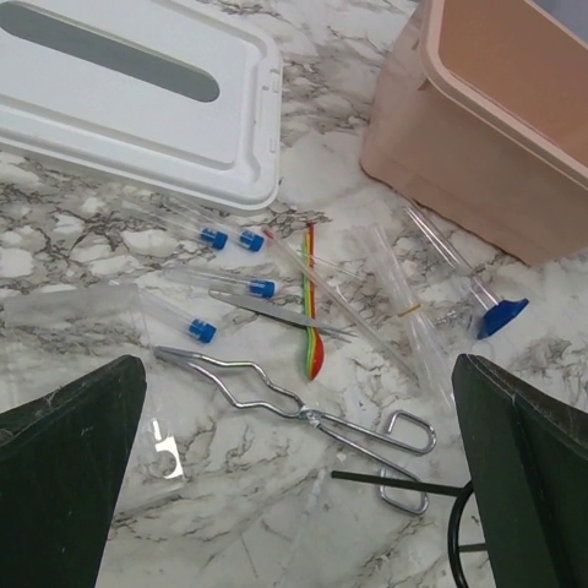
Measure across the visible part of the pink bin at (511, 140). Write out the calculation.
Physical size ≈ 23.5 cm
Opposite edges: (476, 233), (582, 41)
Size in pixels = sqrt((582 - 476)^2 + (233 - 41)^2) = 219 px
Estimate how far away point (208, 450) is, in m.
0.353
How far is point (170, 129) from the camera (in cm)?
42.3
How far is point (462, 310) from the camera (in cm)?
52.2
